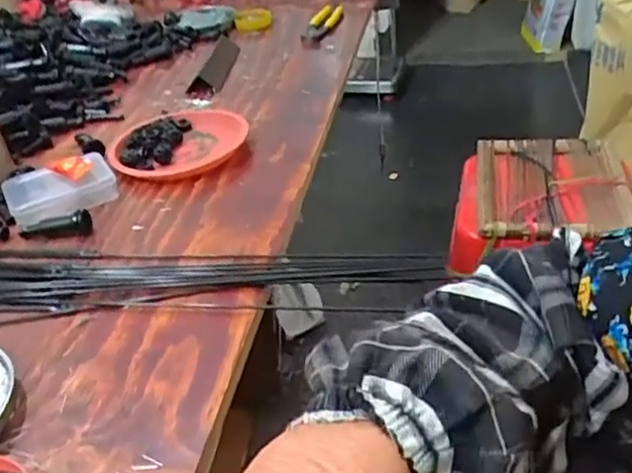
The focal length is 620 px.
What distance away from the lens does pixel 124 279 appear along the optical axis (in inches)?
20.63

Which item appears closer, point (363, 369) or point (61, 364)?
point (363, 369)

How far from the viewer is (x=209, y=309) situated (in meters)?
0.483

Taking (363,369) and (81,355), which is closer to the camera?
(363,369)

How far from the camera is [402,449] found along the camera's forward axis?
218mm

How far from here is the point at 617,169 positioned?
120.3cm

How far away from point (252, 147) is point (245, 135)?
0.029m

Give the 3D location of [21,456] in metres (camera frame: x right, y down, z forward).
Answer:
(-0.184, 0.137, 0.386)

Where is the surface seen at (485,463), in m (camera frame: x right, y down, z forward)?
(0.061, 0.082, 0.222)

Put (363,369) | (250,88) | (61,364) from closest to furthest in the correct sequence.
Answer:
1. (363,369)
2. (61,364)
3. (250,88)

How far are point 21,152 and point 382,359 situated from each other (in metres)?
0.641

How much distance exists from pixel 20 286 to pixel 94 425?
0.176m

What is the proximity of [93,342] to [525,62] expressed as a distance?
246.8 centimetres

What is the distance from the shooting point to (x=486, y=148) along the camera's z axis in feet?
3.775

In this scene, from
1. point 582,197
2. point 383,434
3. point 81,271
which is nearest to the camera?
point 383,434

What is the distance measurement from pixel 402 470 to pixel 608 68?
1.538 m

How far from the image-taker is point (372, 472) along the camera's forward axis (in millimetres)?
207

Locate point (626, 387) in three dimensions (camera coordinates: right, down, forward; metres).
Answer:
(0.136, 0.066, 0.272)

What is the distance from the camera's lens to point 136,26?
104.5 cm

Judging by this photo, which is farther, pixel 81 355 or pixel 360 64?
pixel 360 64

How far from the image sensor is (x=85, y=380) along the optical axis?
0.433 meters

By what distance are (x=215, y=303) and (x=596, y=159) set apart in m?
0.927

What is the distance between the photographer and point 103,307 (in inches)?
19.61
